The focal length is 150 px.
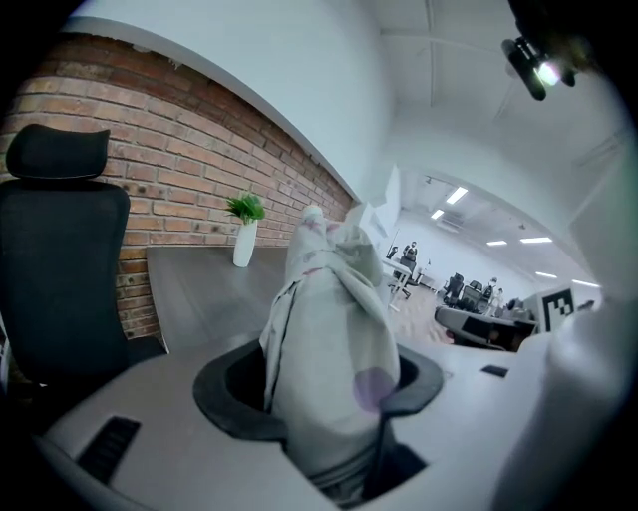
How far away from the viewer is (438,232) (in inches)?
189.98

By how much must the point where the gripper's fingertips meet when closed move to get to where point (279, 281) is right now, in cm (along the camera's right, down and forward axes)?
(-16.4, 5.6, 49.0)

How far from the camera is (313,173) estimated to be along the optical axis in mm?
1057

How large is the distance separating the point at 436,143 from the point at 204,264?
258.6 cm

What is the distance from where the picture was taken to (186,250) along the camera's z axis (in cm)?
52.5

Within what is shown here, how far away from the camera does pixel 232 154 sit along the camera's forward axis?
55.7 centimetres

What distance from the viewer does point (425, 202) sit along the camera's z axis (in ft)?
15.094

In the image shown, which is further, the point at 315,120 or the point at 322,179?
the point at 322,179

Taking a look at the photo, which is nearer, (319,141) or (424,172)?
(319,141)

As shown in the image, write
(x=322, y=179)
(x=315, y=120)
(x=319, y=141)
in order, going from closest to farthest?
(x=315, y=120)
(x=319, y=141)
(x=322, y=179)

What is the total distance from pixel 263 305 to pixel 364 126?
62.23 inches

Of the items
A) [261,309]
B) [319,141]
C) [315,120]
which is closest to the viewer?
[261,309]

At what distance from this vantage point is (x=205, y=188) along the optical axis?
1.751 feet

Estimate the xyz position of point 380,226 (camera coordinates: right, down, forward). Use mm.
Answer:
(1670, -782, 3829)

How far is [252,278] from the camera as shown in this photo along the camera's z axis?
54.0cm

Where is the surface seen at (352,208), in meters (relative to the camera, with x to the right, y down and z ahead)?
(0.451, -0.619, 1.901)

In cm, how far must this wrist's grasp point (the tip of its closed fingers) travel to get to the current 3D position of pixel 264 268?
60.2

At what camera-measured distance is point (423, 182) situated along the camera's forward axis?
3393mm

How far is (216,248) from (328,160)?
0.874 metres

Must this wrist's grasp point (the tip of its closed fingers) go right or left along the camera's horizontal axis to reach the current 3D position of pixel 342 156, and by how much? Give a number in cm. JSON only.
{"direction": "right", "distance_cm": 18.0}

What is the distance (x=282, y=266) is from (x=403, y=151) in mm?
2068

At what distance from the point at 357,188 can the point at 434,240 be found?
526.0 centimetres

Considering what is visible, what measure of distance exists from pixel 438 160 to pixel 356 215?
4.228ft

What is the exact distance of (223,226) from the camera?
0.682 m

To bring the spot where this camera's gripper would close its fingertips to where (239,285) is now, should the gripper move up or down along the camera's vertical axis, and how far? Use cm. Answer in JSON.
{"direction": "down", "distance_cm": 5.0}

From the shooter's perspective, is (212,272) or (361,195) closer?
(212,272)

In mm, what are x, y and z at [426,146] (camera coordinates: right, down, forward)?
(1383, -1396, 1430)
